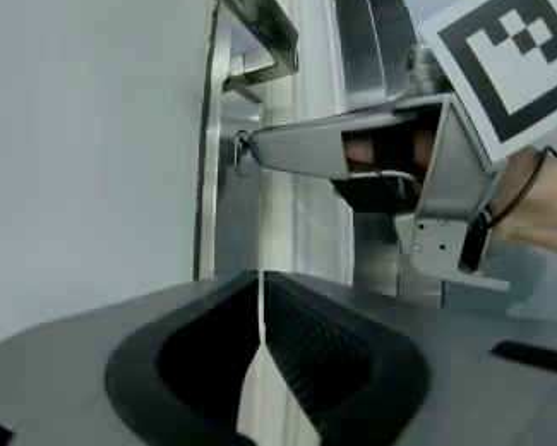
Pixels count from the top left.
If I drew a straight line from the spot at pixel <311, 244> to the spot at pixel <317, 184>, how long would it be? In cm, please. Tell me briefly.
I'd say 6.3cm.
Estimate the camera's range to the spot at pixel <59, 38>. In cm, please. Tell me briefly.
About 7.5cm from the camera.
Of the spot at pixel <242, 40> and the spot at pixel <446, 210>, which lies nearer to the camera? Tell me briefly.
The spot at pixel <446, 210>, I think.
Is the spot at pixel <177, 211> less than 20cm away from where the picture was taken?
yes
